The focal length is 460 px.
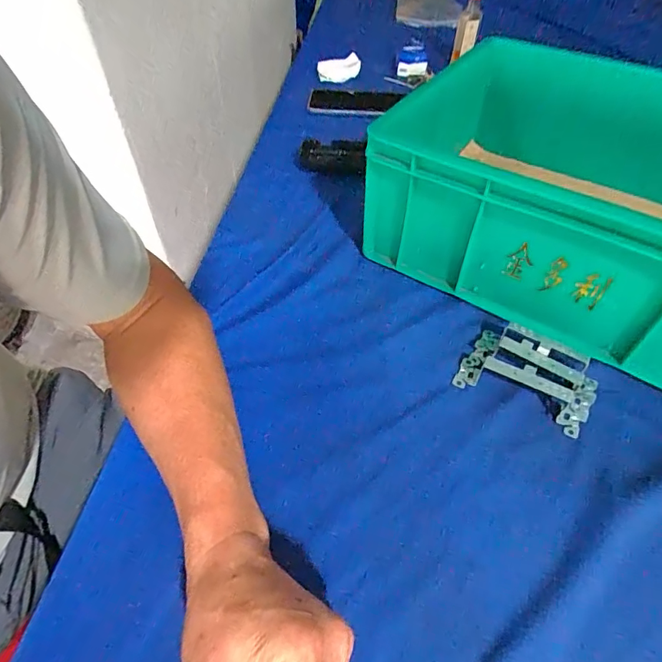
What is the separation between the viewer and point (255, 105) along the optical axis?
1.029 meters

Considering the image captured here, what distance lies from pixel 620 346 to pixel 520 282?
101 millimetres

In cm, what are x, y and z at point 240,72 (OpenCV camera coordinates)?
(-20.0, -56.8, 99.0)

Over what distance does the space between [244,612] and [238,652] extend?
1.6 cm

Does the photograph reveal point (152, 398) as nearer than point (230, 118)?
Yes

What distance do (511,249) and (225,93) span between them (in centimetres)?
86.0

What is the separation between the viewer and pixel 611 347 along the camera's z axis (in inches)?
16.25

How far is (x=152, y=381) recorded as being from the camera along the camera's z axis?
0.330 metres

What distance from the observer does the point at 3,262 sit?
0.241 meters

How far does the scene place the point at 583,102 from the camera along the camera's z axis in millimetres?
558

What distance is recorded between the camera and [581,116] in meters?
0.585

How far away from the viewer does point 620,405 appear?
0.393m

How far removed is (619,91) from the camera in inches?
20.68

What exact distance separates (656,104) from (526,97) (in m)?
0.141

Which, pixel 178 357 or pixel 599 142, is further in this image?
pixel 599 142

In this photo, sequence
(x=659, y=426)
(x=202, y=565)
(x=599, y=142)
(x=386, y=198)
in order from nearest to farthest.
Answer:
(x=202, y=565)
(x=659, y=426)
(x=386, y=198)
(x=599, y=142)

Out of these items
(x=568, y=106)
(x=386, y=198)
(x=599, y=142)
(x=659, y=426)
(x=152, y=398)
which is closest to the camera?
(x=152, y=398)

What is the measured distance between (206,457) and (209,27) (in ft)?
3.306

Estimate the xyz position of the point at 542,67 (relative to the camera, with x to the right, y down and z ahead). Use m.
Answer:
(0.241, -0.301, 0.520)

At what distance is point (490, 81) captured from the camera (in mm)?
546

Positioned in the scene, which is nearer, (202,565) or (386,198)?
(202,565)

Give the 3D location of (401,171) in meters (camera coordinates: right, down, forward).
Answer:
(0.062, -0.140, 0.399)

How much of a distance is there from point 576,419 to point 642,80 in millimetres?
390
